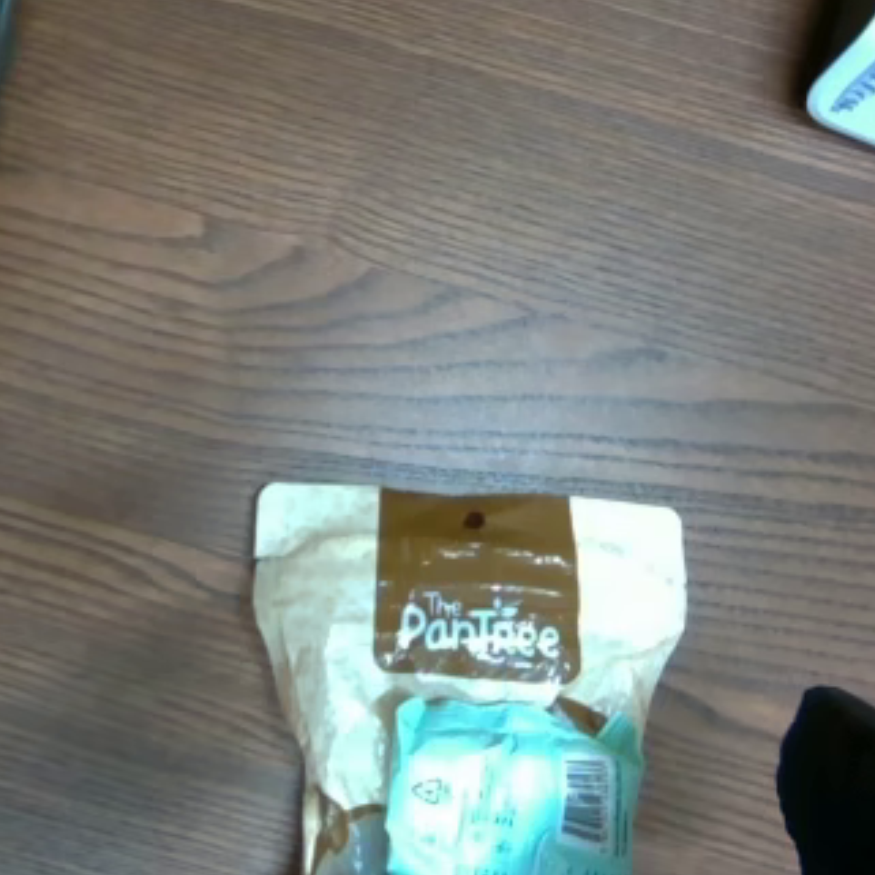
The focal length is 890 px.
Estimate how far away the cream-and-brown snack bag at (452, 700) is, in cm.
30.5
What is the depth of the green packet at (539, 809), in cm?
27.1
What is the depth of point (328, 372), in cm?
33.9
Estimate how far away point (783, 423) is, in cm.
34.8
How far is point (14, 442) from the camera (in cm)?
32.8
